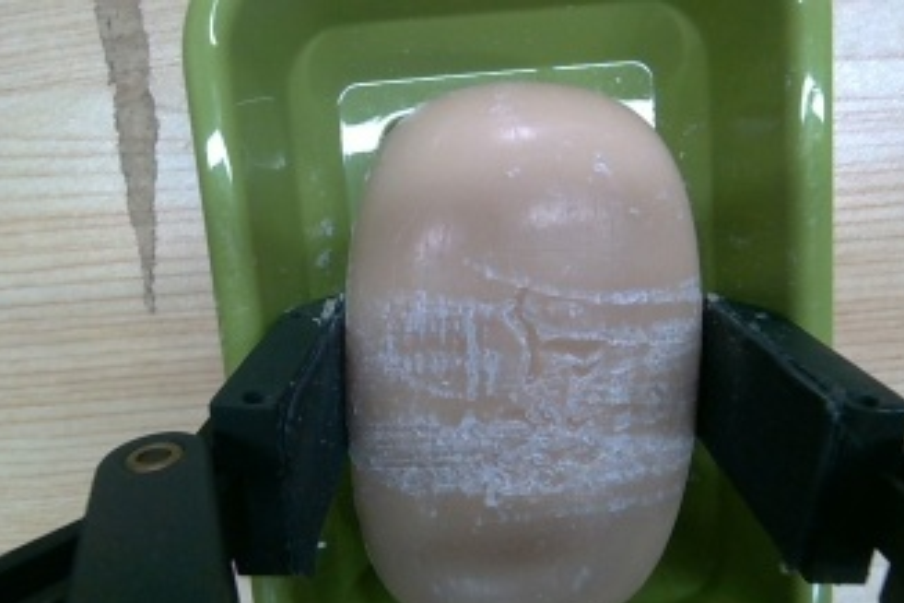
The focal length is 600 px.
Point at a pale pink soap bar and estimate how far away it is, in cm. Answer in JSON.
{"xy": [523, 283], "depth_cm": 7.4}
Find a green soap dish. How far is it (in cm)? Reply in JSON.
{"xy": [311, 70], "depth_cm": 10.4}
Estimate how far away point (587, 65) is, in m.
0.102
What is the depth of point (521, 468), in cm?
7.9
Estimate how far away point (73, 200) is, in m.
0.121
